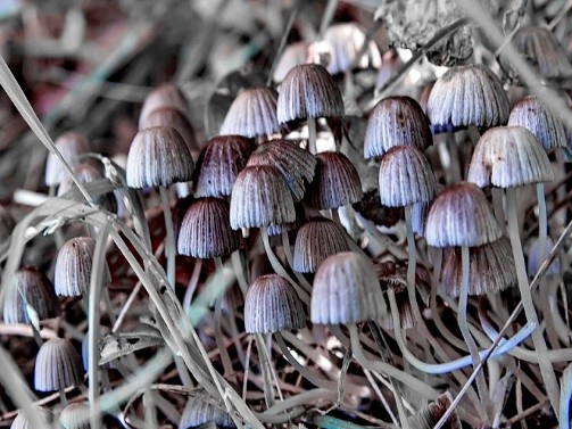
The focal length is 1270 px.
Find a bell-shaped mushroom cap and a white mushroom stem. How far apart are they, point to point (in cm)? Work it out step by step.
Bell-shaped mushroom cap: pixel (510, 159), depth ~ 18.8 cm
White mushroom stem: pixel (529, 303), depth ~ 19.6 cm
Gap across the image ~ 2.2 cm
Depth gap = 19.6 - 18.8 = 0.8 cm
Total distance = sqrt(gap across the image**2 + depth gap**2) = sqrt(2.2**2 + 0.8**2) = 2.3 cm
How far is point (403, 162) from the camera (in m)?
0.196
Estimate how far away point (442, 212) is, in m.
0.186
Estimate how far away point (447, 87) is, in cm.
20.4
